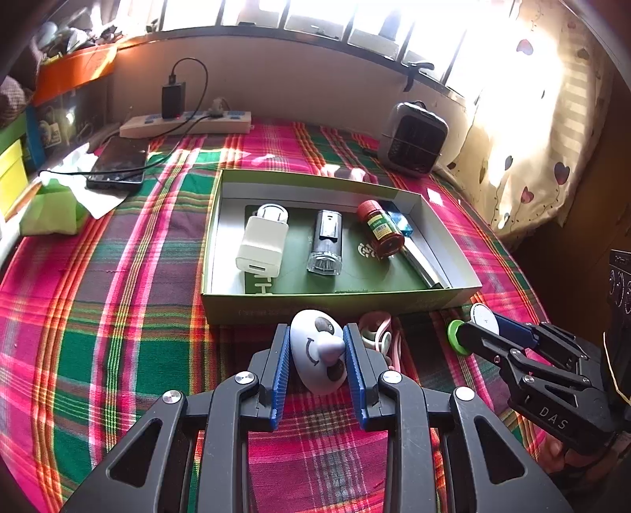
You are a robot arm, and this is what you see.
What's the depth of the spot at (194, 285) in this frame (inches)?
7 in
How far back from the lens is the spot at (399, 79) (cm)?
42 cm
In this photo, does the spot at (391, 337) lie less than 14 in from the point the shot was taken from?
Yes
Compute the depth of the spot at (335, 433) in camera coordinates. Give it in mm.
125 mm
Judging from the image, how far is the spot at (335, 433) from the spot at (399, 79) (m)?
0.66 m
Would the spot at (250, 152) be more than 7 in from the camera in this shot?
Yes
